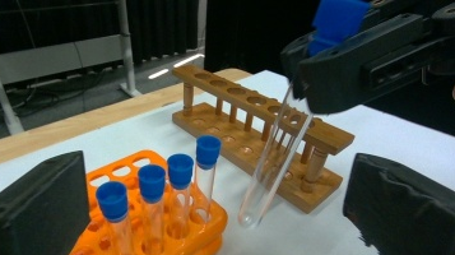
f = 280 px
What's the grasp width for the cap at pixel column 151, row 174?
Somewhere near 14 millimetres.
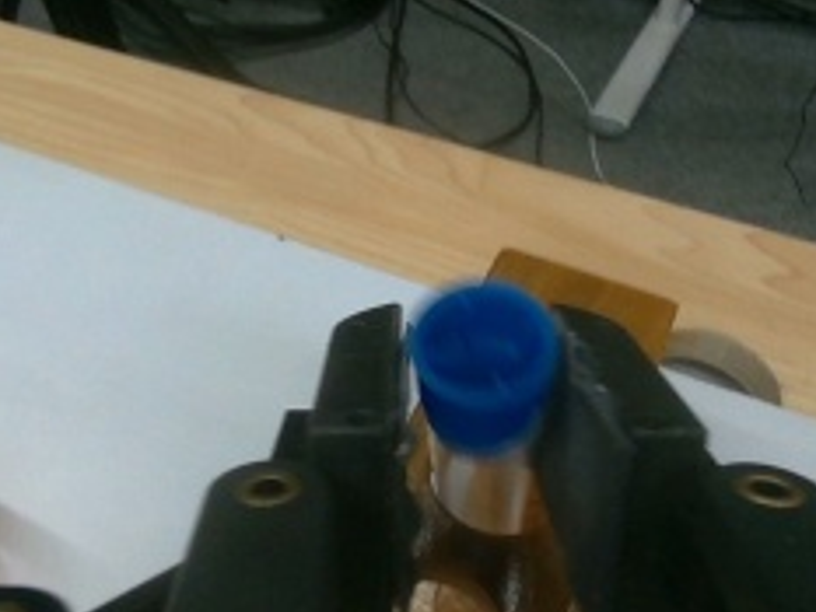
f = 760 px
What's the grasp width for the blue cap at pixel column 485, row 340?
Somewhere near 14 millimetres.
